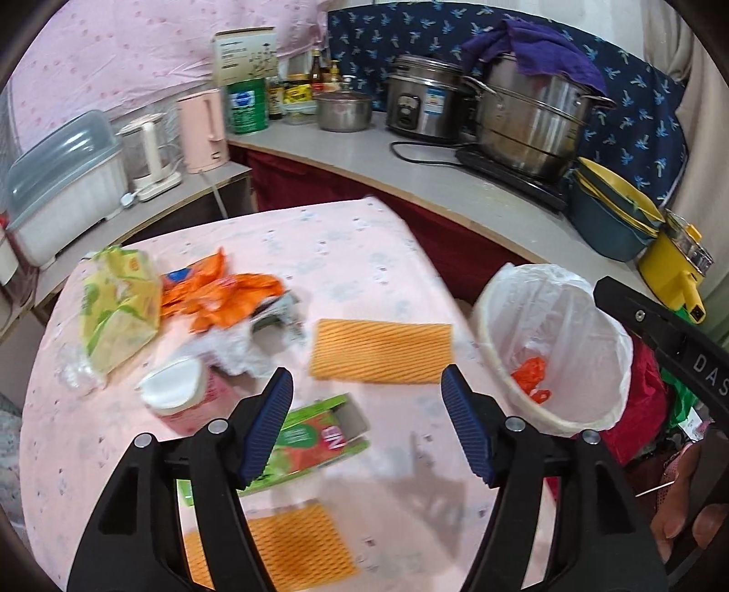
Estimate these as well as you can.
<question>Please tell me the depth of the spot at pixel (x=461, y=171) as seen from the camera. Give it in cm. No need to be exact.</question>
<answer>around 57 cm</answer>
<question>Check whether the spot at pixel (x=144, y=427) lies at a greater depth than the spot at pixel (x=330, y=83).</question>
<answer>no</answer>
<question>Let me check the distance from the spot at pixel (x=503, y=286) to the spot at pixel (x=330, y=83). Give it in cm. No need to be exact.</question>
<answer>around 102 cm</answer>
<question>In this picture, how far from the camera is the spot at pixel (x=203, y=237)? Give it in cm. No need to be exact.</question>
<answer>around 40 cm</answer>
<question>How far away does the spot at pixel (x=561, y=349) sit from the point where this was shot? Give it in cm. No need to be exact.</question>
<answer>around 39 cm</answer>
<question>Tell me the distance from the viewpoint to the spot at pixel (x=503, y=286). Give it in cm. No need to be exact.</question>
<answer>around 36 cm</answer>
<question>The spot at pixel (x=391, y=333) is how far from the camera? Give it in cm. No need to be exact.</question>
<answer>around 27 cm</answer>
